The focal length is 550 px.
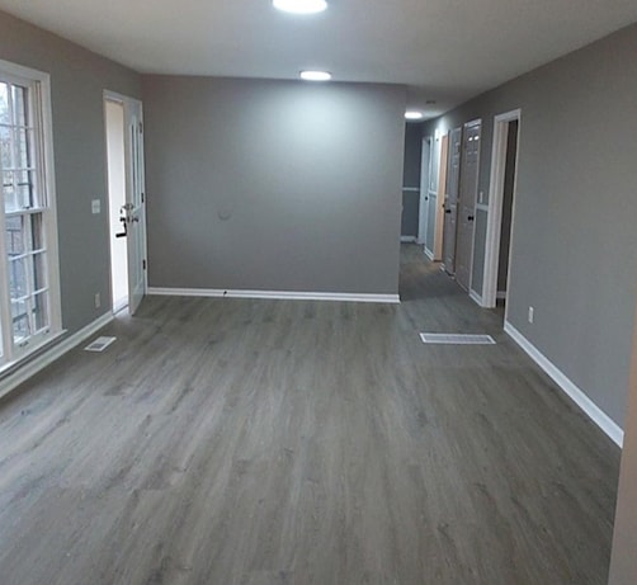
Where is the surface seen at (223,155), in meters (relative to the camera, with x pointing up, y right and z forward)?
(1.50, -1.04, 5.94)

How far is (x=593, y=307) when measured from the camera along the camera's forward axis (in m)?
3.54

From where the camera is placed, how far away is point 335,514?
2.47 meters

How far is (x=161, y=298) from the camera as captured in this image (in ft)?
19.9

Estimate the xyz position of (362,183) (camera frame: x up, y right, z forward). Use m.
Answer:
(1.20, 0.48, 6.01)

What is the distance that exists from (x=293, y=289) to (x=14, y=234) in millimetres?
3218

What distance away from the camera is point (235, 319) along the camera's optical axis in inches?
214

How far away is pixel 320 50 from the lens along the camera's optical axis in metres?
4.03

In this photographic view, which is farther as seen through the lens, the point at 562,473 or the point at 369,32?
the point at 369,32

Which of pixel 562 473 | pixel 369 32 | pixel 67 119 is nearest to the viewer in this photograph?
pixel 562 473

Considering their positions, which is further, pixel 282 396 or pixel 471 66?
pixel 471 66

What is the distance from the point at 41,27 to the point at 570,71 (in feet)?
12.1

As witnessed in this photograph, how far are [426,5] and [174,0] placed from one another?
132cm

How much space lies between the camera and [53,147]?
12.8ft

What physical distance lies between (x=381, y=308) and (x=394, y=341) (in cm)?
112

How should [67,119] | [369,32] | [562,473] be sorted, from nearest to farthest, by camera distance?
[562,473] < [369,32] < [67,119]

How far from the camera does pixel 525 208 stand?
4823 mm

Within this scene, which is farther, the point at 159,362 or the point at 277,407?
the point at 159,362

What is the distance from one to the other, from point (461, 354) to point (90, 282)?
3.19m

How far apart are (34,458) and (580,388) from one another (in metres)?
3.27

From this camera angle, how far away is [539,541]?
7.66 feet

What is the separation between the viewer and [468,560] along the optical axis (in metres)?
2.21

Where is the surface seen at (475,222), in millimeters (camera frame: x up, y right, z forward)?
(826, 1833, 6531)
